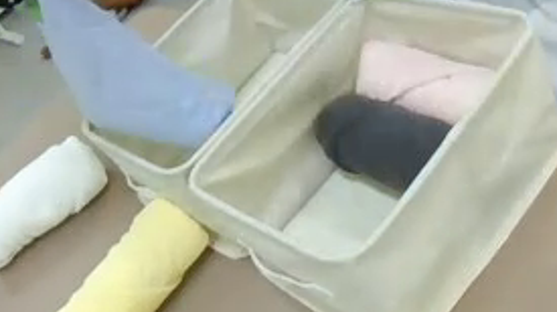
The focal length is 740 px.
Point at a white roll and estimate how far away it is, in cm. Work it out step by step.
Position in the image: (65, 177)
Opposite edges: (12, 179), (49, 227)
Size in pixels = sqrt((49 - 12)**2 + (227 - 179)**2) = 61 px
Real size ~ 8.1 cm
Distance from the camera = focal length * real size / size in pixels = 740 * 8.1 / 61 = 98.3 cm
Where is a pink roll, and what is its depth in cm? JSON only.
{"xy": [444, 90], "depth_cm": 66.7}
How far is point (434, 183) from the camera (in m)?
0.536
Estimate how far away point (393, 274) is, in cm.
54.6
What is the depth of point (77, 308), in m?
0.737
